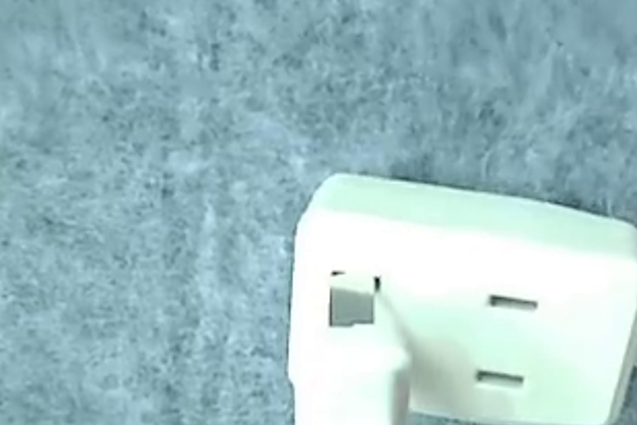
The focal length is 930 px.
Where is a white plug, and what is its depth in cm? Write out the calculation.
Location: (528, 308)
Edges: (472, 422), (505, 196)
Size in pixels = sqrt((505 - 472)^2 + (422 - 196)^2) = 228 px
True size ≈ 3.4 cm
Distance = focal length * true size / size in pixels = 930 * 3.4 / 228 = 13.9 cm
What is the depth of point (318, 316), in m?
0.128
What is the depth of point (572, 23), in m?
0.130
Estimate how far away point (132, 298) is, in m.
0.149
